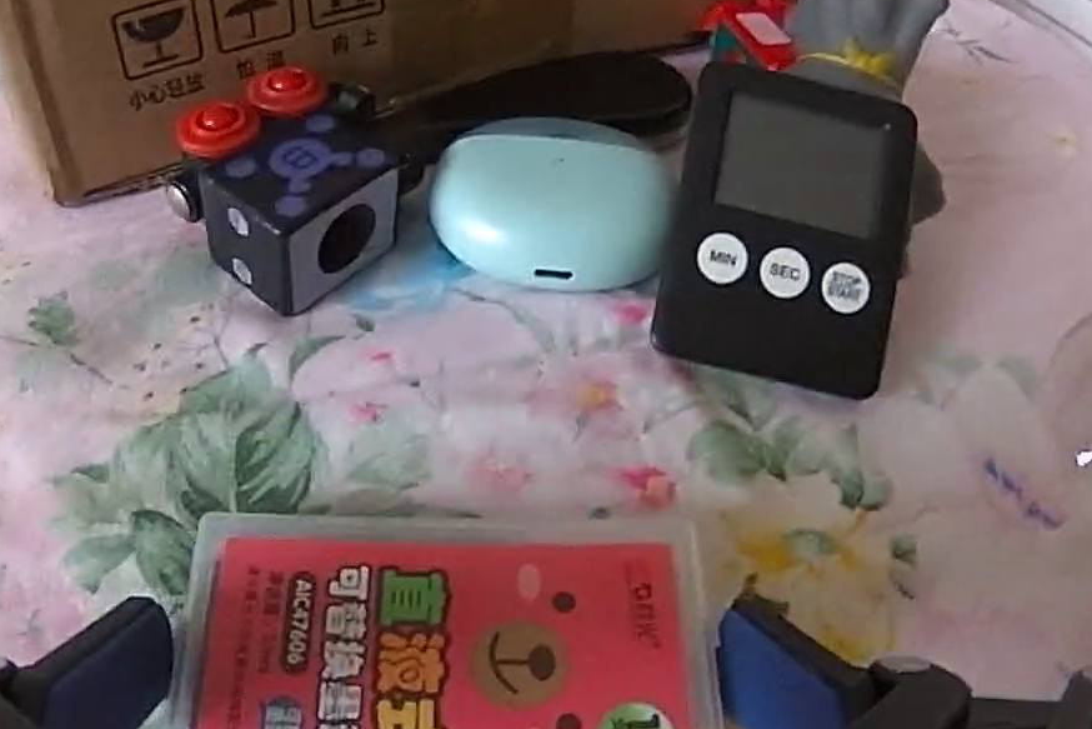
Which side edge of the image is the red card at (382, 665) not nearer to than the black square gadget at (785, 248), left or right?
right
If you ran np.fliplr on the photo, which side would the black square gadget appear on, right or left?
left
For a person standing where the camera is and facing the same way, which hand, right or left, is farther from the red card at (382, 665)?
right
